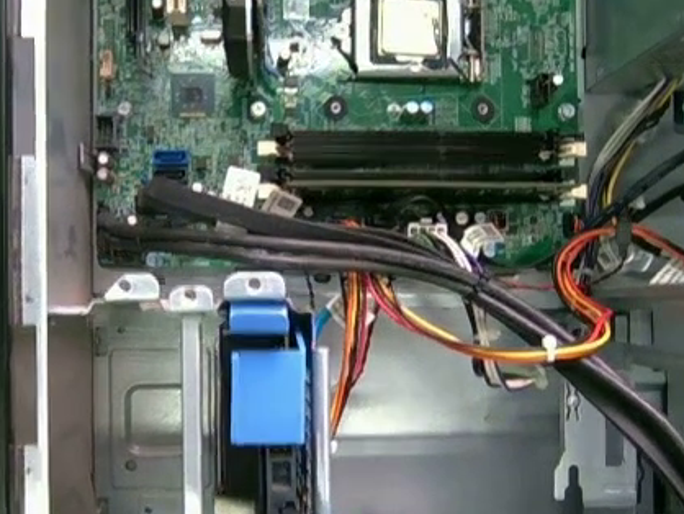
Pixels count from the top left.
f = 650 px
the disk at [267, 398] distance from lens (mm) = 177
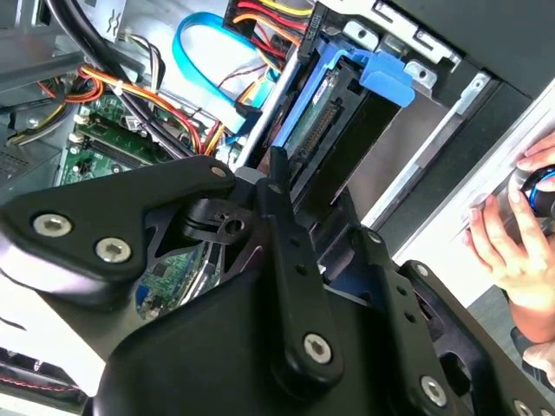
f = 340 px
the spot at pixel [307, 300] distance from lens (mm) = 75
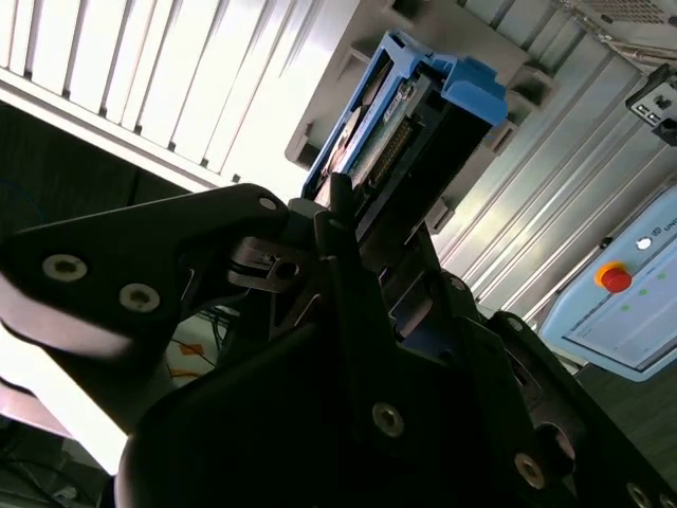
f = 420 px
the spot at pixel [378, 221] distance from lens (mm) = 139
